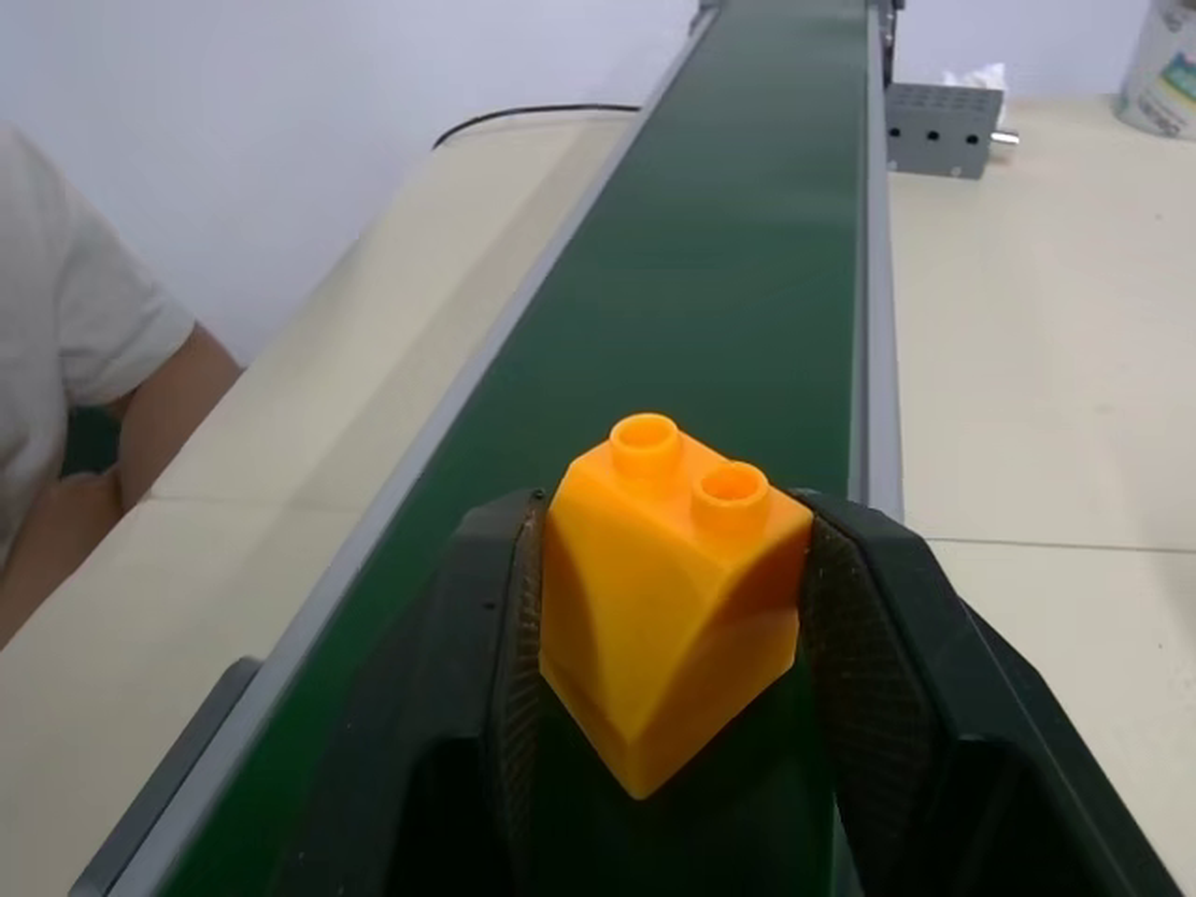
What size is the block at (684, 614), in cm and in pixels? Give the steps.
True span ≈ 3.8 cm
Opposite edges: (561, 483), (759, 694)
Span in pixels = √((759 - 561)² + (694 - 483)²) = 289 px
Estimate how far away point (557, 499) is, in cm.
9.7
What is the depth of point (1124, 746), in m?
0.16
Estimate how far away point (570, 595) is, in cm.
9.6
